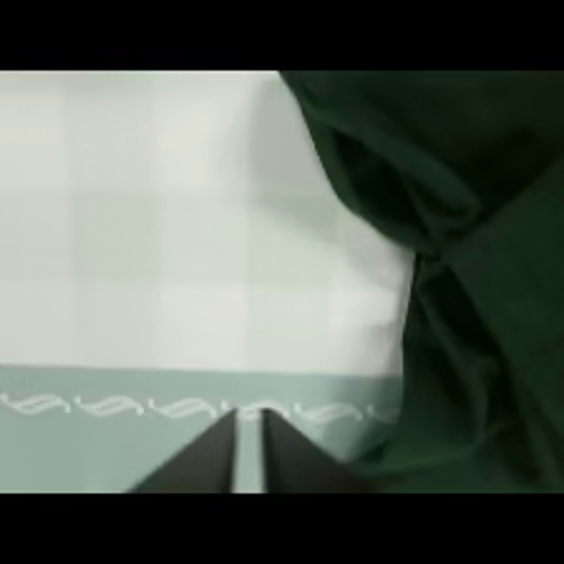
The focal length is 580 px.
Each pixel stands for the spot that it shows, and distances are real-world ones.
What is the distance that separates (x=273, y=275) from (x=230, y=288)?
2.1cm

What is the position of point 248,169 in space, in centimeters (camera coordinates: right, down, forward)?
(0.1, -6.4, 25.7)

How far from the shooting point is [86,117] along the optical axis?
0.251 m

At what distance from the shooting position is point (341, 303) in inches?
10.73

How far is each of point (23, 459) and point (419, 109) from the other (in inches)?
9.83

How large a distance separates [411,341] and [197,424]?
0.369 ft

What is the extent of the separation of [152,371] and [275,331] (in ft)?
0.208

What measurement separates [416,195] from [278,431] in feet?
0.431

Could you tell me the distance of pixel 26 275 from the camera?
0.268 m

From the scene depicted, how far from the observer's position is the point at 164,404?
0.286 metres

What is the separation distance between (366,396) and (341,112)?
0.443 ft

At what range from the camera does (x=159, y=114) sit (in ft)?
0.824

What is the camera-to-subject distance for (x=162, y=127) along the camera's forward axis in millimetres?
252

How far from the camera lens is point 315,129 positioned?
0.247 meters

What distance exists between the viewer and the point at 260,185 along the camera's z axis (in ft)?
0.848

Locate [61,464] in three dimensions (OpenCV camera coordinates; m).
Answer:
(-0.093, 0.077, 0.294)

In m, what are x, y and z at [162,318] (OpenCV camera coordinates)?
(-0.039, 0.002, 0.274)

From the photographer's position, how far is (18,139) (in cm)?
25.3
